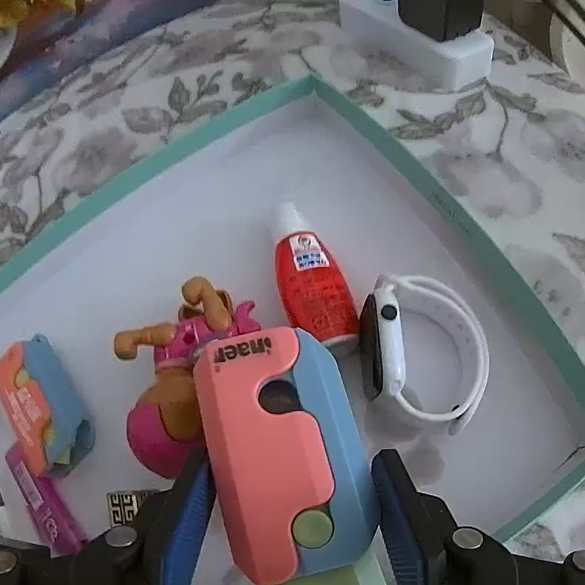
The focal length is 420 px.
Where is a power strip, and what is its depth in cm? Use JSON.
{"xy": [413, 38], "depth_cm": 20.2}
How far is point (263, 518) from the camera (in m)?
0.098
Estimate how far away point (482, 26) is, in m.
0.235
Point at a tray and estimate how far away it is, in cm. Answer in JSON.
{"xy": [388, 182], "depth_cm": 19.6}
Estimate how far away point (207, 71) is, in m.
0.259
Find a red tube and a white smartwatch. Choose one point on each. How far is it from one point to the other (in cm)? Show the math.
Red tube: at (312, 284), depth: about 16.4 cm
White smartwatch: at (417, 359), depth: about 16.8 cm
Gap in the image plane: about 5.3 cm
Depth gap = 16.8 - 16.4 = 0.4 cm
Distance = sqrt(gap in the image plane^2 + depth gap^2) = sqrt(5.3^2 + 0.4^2) = 5.3 cm
